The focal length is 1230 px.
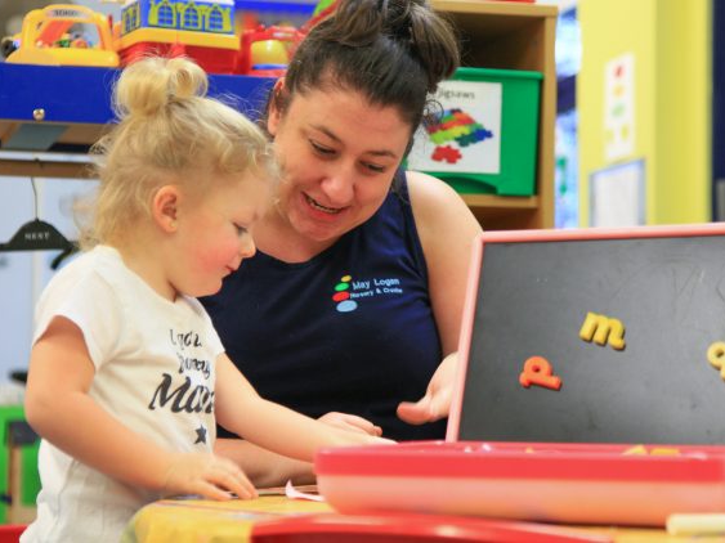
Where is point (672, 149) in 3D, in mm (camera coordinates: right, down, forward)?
(1080, -424, 4294)

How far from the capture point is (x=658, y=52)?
4.30 m

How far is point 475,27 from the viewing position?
89.5 inches

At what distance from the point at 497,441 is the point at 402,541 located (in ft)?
1.41

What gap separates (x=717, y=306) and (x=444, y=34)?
59cm

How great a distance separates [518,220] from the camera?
228 centimetres

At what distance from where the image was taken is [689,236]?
3.38 feet

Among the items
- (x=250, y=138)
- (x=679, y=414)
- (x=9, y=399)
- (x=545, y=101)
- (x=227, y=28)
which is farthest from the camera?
(x=9, y=399)

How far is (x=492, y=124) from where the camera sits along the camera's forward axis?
2237 millimetres

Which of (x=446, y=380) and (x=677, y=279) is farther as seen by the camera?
(x=446, y=380)

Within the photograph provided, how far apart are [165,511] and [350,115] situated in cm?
66

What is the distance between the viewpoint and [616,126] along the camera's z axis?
4.59 m

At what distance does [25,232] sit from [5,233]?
2797 mm

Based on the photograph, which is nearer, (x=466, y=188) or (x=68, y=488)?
(x=68, y=488)

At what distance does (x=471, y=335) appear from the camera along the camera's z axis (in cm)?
108

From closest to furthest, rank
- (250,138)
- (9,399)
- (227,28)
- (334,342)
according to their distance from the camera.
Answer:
(250,138) → (334,342) → (227,28) → (9,399)

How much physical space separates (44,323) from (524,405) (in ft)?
1.33

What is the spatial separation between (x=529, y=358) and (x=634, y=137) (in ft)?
11.6

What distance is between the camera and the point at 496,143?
2234 millimetres

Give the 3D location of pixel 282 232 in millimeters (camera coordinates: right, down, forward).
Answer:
(-98, -48, 1516)

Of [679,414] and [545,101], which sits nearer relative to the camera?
[679,414]

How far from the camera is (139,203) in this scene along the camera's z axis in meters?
1.13

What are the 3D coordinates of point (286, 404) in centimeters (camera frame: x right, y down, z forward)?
(-9, 16, 148)
